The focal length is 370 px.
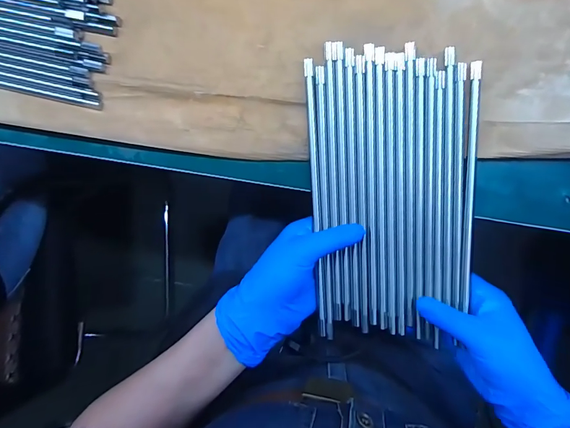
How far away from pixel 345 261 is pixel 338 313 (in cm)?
4.9

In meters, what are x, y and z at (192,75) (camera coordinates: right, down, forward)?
(-0.078, -0.119, 0.326)

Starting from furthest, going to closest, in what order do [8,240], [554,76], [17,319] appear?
1. [17,319]
2. [8,240]
3. [554,76]

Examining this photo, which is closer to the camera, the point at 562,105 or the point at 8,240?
the point at 562,105

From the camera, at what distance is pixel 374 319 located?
0.325 m

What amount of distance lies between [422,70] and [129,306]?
3.455 ft

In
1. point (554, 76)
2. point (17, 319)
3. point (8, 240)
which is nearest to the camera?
point (554, 76)

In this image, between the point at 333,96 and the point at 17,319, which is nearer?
the point at 333,96

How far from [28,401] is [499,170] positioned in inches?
34.05

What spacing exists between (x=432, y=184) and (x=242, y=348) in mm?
206

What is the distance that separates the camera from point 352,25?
302 millimetres

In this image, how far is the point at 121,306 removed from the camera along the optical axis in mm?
1094

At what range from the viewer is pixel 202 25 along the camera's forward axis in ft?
1.055

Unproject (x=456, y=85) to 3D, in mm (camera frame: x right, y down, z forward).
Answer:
(138, -103, 287)

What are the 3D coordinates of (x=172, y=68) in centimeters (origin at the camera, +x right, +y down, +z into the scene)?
(-9.5, -12.5, 32.7)

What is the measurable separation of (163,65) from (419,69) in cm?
21.5

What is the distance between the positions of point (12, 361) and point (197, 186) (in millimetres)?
578

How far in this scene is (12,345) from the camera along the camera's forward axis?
0.737m

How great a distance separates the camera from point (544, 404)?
0.274 m

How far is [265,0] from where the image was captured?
314mm

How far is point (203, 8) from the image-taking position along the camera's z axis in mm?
321

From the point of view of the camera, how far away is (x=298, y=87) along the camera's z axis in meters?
0.315

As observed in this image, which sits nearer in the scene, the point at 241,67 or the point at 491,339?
the point at 491,339
